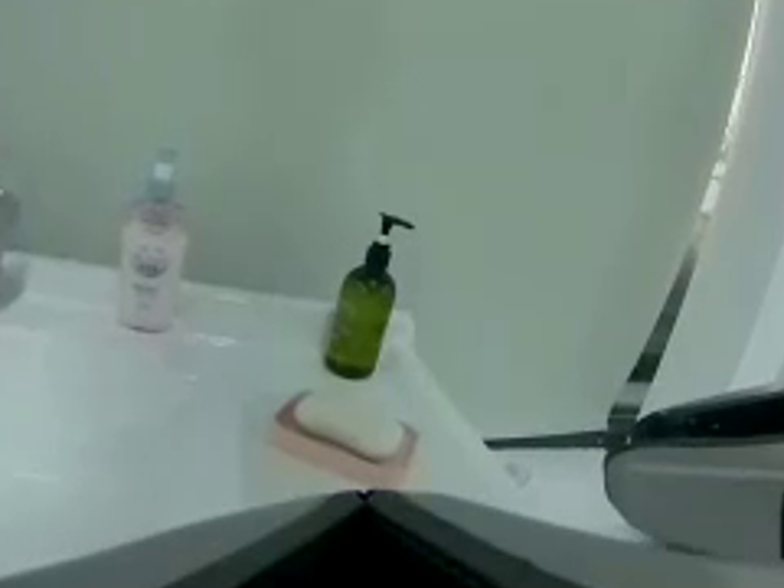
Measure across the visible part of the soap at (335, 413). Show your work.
Real size: about 9.5 cm
Opposite edges: (300, 398), (402, 443)
Size in pixels = sqrt((402 - 300)^2 + (443 - 398)^2) = 111 px
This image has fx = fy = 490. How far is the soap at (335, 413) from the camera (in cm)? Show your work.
Depth = focal length * real size / size in pixels = 490 * 9.5 / 111 = 41.9 cm
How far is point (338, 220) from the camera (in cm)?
77.8
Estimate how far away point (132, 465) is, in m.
0.44
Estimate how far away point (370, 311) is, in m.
0.52
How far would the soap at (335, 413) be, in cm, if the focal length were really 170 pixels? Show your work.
Depth = focal length * real size / size in pixels = 170 * 9.5 / 111 = 14.5 cm
